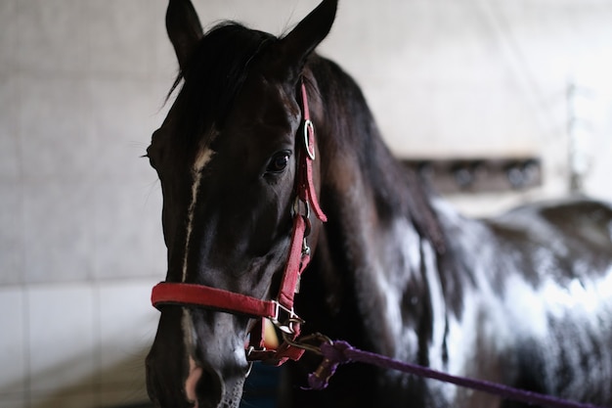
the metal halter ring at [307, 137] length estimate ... 0.07 m
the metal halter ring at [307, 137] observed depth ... 1.36 m
